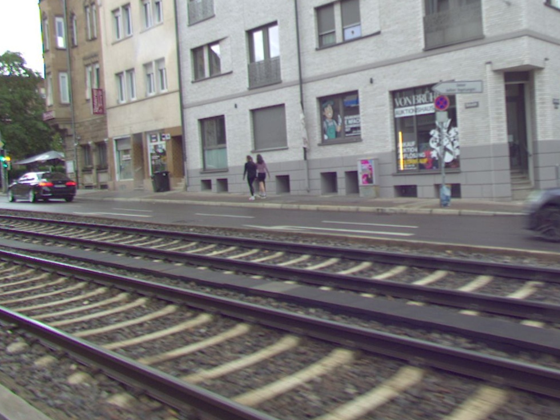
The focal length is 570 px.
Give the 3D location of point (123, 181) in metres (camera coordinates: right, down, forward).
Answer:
(-9.04, -1.65, 35.21)

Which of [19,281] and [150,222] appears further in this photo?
[150,222]

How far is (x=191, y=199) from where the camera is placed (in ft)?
86.9

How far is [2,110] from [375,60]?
58.7 meters

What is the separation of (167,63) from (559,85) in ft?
65.7

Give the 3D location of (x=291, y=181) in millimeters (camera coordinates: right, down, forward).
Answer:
(494, -1126, 23362)

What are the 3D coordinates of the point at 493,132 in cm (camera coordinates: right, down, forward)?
(635, -222, 1620)

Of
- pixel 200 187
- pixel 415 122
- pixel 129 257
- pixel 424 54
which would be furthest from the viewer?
pixel 200 187

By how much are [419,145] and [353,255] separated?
10.9m

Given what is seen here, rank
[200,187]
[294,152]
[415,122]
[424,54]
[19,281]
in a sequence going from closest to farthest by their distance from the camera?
[19,281] → [424,54] → [415,122] → [294,152] → [200,187]

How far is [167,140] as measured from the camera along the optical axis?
30634mm

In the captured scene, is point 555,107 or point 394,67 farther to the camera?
point 394,67

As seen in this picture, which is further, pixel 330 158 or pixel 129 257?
pixel 330 158

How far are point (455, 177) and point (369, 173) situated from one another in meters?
3.38

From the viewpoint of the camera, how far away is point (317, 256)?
30.4 feet

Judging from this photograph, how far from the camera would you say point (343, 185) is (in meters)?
21.1

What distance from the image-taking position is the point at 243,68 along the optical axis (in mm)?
25128

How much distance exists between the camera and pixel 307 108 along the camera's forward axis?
22264 millimetres

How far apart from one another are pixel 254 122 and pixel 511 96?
1148 cm

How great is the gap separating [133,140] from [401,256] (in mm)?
27807

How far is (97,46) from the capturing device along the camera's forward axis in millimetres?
35778

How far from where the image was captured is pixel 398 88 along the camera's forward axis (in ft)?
61.7

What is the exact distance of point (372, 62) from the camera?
1961 centimetres
